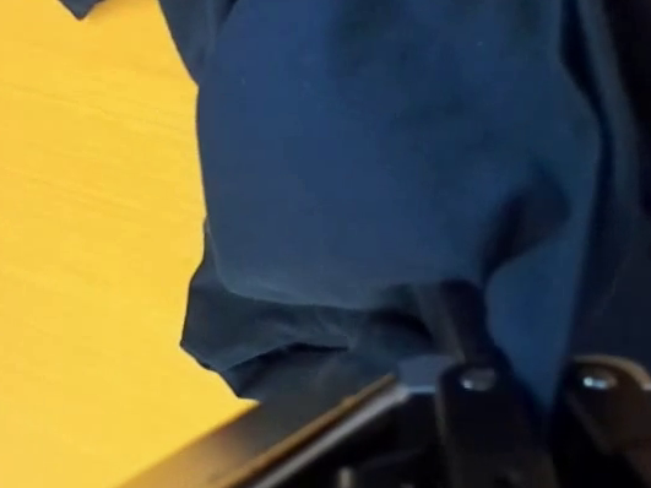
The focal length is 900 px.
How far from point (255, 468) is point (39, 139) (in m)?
0.313

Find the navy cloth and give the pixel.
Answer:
(386, 87)

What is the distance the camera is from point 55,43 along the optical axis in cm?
35.7

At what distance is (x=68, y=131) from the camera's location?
1.243 ft

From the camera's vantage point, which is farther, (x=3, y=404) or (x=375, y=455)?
(x=3, y=404)

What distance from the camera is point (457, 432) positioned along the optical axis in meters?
0.110

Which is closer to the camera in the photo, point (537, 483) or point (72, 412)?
point (537, 483)

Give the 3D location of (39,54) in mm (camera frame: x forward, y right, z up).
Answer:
(364, -115, 76)

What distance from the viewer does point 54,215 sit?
40.9cm

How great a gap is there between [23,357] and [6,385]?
34mm

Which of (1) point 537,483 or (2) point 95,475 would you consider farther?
(2) point 95,475

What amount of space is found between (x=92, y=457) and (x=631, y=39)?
0.379 m

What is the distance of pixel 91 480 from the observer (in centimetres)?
51.0

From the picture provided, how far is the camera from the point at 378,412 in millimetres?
121

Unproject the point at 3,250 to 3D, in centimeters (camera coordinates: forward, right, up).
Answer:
(44.2, -15.7, -0.3)

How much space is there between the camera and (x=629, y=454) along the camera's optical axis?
104mm

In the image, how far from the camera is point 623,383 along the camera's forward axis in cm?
12.6
